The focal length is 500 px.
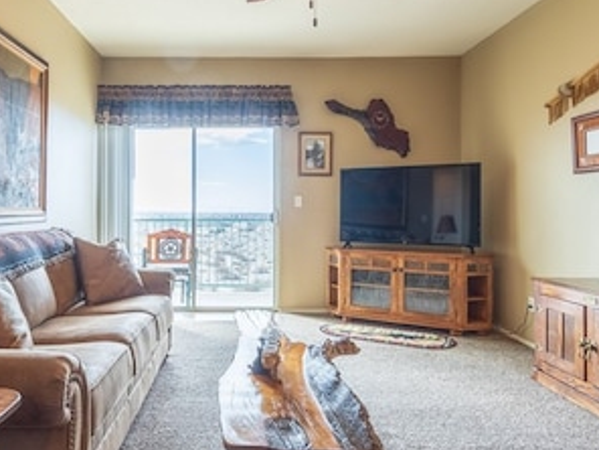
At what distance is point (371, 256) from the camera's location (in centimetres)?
456

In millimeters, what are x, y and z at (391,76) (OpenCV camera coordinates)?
(868, -1493, 5076)

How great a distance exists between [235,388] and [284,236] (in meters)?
3.24

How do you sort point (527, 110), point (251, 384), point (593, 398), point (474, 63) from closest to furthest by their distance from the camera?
1. point (251, 384)
2. point (593, 398)
3. point (527, 110)
4. point (474, 63)

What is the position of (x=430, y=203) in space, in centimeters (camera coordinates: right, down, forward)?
(107, -19, 443)

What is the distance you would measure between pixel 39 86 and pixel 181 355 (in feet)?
6.98

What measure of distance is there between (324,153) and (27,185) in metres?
2.84

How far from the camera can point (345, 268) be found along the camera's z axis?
183 inches

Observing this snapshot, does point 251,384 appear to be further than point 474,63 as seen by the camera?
No

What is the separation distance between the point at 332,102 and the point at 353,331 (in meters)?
2.22

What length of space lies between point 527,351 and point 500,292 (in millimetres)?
692

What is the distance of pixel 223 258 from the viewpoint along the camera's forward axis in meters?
5.45

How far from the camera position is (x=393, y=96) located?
509 centimetres

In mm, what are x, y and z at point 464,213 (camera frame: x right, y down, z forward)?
(1299, -102, 4281)

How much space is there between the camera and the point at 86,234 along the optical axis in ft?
14.2

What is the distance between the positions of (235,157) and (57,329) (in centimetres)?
306

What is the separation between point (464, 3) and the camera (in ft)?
12.5

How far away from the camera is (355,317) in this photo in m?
4.68

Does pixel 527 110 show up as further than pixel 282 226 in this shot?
No

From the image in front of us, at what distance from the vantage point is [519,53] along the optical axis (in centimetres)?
419

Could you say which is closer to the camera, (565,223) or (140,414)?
(140,414)

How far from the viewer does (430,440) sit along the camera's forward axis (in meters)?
2.38

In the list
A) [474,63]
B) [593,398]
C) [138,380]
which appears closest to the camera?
[138,380]
